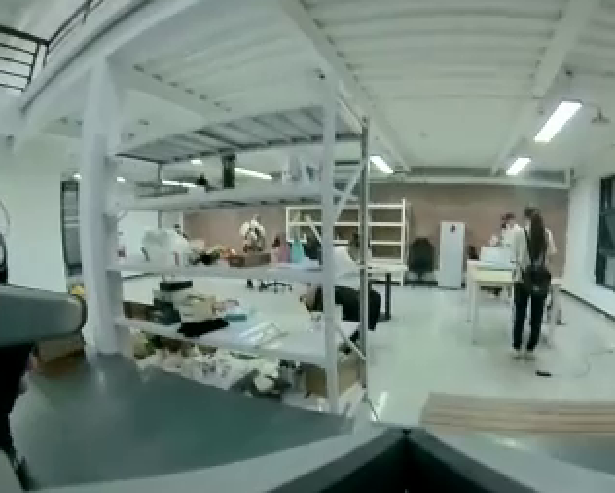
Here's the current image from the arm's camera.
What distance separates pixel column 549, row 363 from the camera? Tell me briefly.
The depth of pixel column 549, row 363 is 209.2 centimetres.
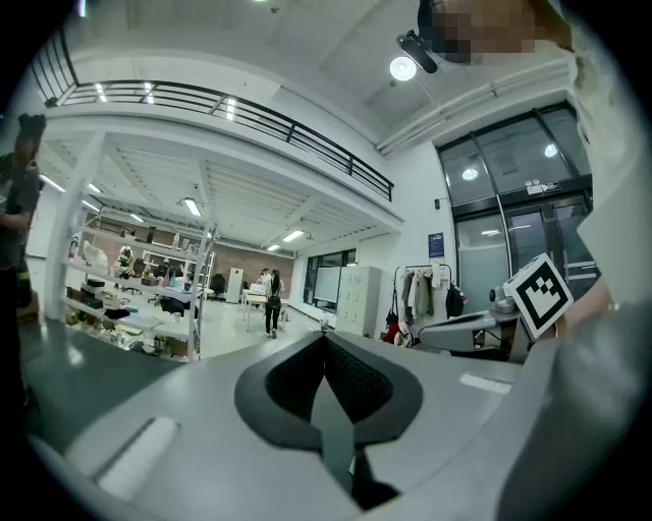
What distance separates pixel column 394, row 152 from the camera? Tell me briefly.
The depth of pixel column 394, row 152 is 369.0 centimetres.
